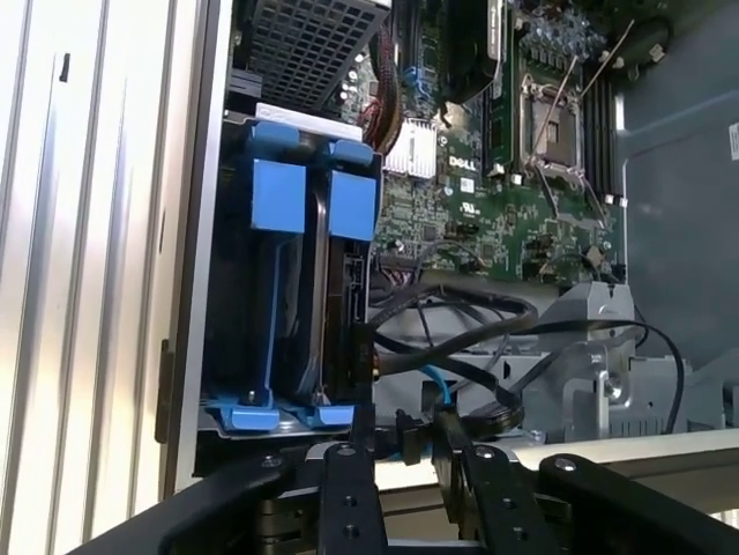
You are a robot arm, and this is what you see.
Given the ribbed metal table seen at <82, 290> and the disk seen at <341, 304>, the farther one from the lens is the ribbed metal table.
Comparing the perforated grey cage seen at <306, 46> and the point at <151, 108>, the more distant object is the point at <151, 108>.
Between the green circuit board seen at <486, 221> and the perforated grey cage seen at <306, 46>, the distance is 22 centimeters.
Relative to the camera, the point at <338, 268> sits at a depth of 18 centimeters.
The camera sees the green circuit board seen at <486, 221> at a depth of 38 centimeters.
